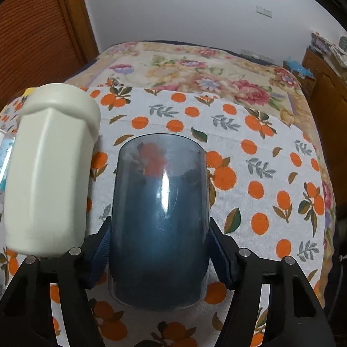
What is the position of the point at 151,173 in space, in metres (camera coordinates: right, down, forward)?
(-0.012, 0.000, 0.089)

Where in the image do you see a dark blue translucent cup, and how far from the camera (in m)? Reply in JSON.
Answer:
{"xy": [160, 229], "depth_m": 0.079}

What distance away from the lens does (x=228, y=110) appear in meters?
0.201

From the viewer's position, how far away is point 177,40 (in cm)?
143.5

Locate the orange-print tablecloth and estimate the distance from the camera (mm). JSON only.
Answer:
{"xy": [265, 165], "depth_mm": 165}

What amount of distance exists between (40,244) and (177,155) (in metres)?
0.101

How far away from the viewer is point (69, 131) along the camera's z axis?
101mm

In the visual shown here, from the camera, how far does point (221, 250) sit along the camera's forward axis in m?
0.081

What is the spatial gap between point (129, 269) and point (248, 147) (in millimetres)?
169

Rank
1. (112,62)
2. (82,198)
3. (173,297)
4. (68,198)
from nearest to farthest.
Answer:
(173,297)
(68,198)
(82,198)
(112,62)

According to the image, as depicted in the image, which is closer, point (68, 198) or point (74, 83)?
point (68, 198)

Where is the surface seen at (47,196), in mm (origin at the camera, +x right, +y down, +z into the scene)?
(-78, 14, 79)

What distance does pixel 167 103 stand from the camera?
0.204 m

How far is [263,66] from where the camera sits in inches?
31.93

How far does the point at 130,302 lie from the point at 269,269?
76mm

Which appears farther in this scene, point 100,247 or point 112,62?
point 112,62

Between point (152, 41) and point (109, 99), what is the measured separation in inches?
44.19

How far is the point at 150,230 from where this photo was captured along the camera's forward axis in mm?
78

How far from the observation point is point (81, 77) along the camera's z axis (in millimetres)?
657
